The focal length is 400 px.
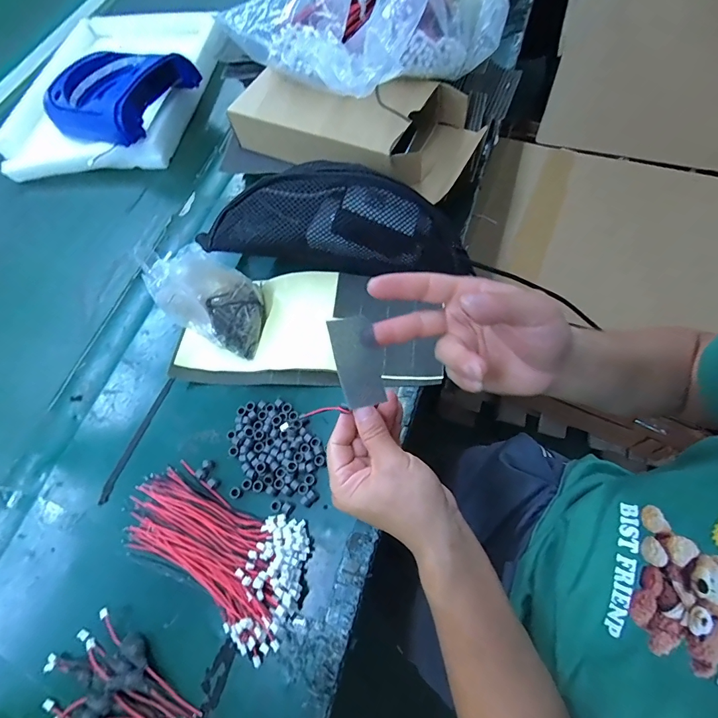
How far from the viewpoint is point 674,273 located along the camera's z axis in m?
0.941

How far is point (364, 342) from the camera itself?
0.263 metres

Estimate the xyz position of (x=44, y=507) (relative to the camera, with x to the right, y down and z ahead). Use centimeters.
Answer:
(-32.1, 15.1, 40.3)

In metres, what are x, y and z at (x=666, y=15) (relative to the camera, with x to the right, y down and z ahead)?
(0.515, -0.575, 0.664)

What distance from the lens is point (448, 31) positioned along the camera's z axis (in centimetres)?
41.2

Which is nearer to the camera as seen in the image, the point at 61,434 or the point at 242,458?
the point at 242,458

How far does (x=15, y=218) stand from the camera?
62.3 cm

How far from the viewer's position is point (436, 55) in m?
0.429

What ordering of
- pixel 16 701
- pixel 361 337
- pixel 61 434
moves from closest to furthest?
pixel 361 337
pixel 16 701
pixel 61 434

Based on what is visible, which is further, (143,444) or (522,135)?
(522,135)

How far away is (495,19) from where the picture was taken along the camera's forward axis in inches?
17.06

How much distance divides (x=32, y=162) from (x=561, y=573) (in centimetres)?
87.5

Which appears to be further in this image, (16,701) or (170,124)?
(170,124)

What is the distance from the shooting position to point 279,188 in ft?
1.356

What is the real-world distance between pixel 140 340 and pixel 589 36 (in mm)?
954

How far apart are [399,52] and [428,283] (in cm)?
22.4

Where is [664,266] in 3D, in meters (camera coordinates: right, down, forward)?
(0.723, -0.219, 0.938)

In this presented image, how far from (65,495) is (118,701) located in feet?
0.639

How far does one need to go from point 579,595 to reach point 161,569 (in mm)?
363

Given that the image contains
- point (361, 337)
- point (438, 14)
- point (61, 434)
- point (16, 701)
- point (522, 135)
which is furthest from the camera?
point (522, 135)

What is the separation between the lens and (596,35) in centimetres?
74.6

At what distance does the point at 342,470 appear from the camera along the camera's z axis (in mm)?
300

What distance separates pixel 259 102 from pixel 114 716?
24.23 inches
